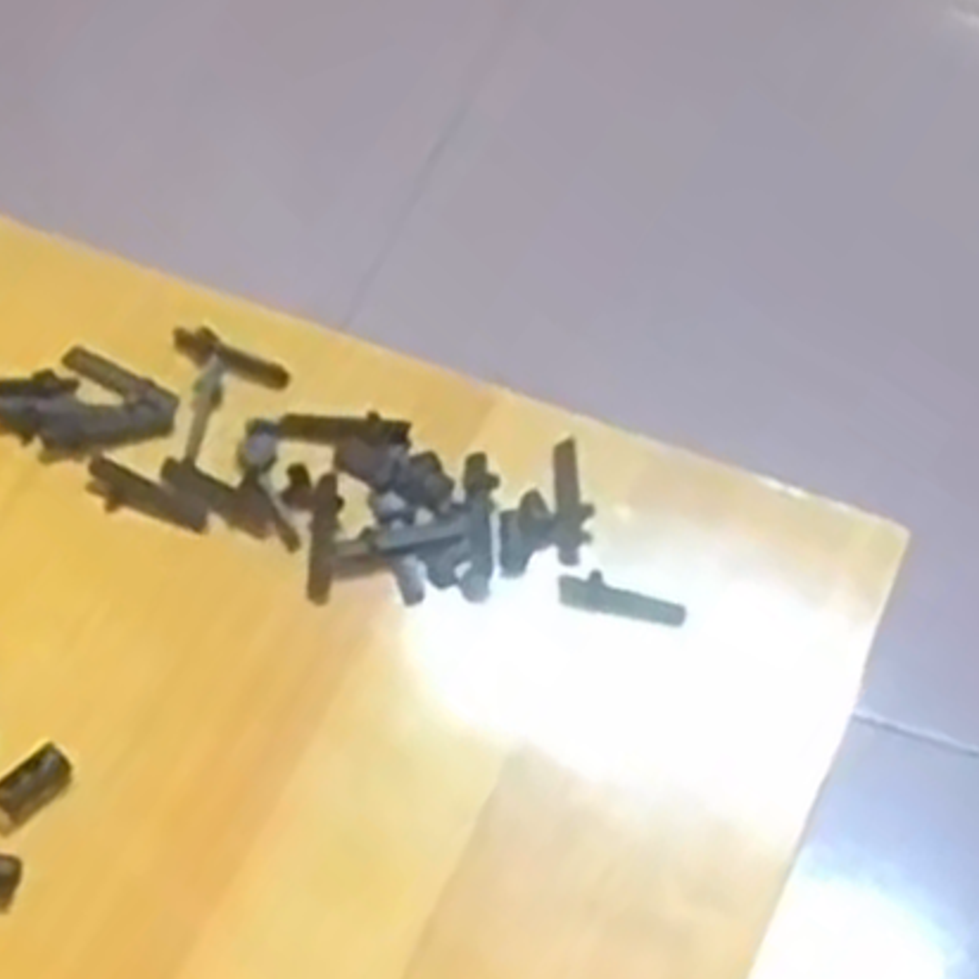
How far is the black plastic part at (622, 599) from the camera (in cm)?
48.8
